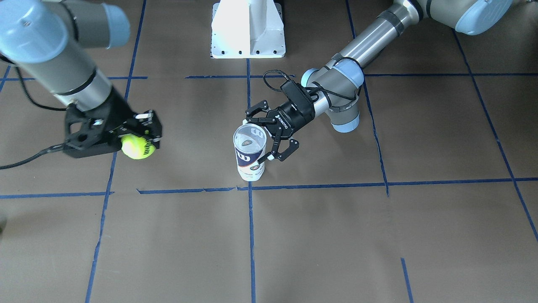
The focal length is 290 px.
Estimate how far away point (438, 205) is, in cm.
84.2
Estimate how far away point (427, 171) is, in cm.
88.3
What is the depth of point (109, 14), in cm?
51.2
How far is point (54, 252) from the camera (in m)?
0.748
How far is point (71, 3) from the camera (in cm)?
47.4
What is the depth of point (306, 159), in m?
0.879
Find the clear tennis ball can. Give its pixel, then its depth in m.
(250, 139), 0.747 m
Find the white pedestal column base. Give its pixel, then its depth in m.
(241, 29), 0.998 m
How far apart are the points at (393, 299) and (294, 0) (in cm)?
108.2
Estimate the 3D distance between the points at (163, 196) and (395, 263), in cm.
65.4
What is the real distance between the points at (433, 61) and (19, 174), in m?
1.386
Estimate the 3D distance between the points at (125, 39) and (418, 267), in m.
0.870
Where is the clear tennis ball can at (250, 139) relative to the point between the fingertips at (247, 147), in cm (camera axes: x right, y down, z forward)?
0.2, -2.1, 5.6
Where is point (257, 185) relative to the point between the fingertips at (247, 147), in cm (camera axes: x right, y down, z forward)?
1.8, 10.6, 14.8
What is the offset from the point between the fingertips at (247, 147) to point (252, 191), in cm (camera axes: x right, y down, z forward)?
0.2, 12.2, 14.1
